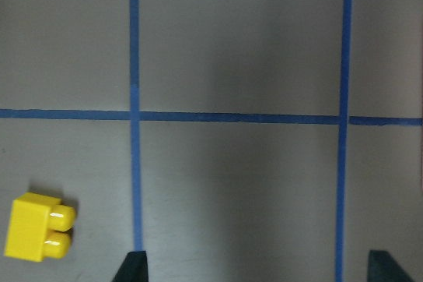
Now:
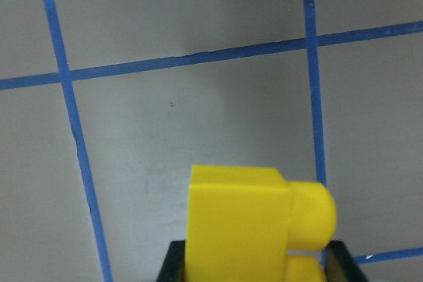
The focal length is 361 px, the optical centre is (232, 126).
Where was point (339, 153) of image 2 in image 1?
[152, 215]
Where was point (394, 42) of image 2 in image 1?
[207, 126]
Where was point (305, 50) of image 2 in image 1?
[129, 121]
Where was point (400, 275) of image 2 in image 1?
out of view
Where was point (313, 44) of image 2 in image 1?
[137, 117]
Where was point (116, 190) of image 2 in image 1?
out of view
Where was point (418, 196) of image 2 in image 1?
[221, 264]
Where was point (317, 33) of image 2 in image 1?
[141, 109]
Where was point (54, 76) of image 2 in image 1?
out of view
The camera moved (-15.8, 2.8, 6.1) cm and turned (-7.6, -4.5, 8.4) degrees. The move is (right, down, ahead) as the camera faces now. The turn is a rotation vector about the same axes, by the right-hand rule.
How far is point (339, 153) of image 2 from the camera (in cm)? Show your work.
In image 1: (152, 215)
Lens distortion: small
Corrected for the turn = (152, 215) rotated by (7.6, 4.5, -8.4) degrees = (193, 173)
Shift in x = 193 - 339 = -146 px
Pixels from centre = 193 - 232 = -39 px
Depth = (focal length · move right - pixels from centre · move ahead) / shift = (361 · (-15.8) - (-39) · 6.1) / (-146) = (-5703.8 - (-237.9)) / (-146) = -5465.9 / (-146) = 37.4 cm
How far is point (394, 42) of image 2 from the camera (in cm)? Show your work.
In image 1: (207, 126)
Lens distortion: small
Corrected for the turn = (207, 126) rotated by (7.6, 4.5, -8.4) degrees = (232, 80)
Shift in x = 232 - 394 = -162 px
Pixels from centre = 232 - 232 = 0 px
Depth = (focal length · move right - pixels from centre · move ahead) / shift = (361 · (-15.8) - 0 · 6.1) / (-162) = (-5703.8 - 0) / (-162) = -5703.8 / (-162) = 35.2 cm
